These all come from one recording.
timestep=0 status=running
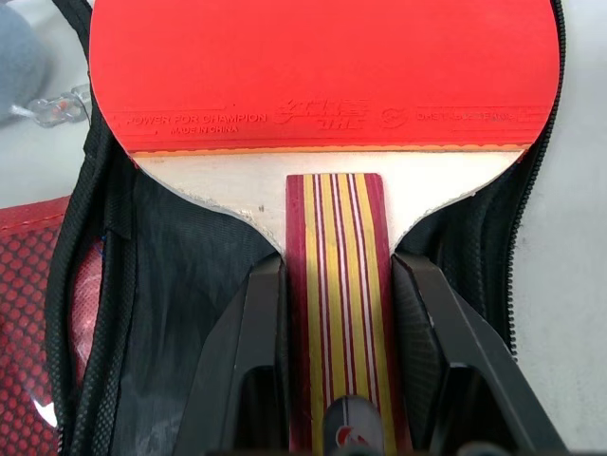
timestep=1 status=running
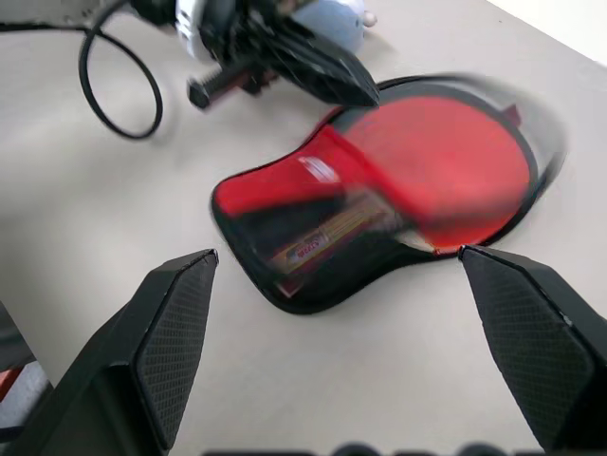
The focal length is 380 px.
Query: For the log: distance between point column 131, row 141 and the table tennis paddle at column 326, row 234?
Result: Looks like 180 mm.
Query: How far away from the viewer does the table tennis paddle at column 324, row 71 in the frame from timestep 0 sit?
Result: Roughly 106 mm from the viewpoint.
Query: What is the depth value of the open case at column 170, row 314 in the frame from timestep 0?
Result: About 107 mm from the camera.
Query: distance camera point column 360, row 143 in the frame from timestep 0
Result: About 98 mm.
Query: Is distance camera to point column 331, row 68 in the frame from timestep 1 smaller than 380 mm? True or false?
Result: True
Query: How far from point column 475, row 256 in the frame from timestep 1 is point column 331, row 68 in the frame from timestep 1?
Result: Best guess: 148 mm.
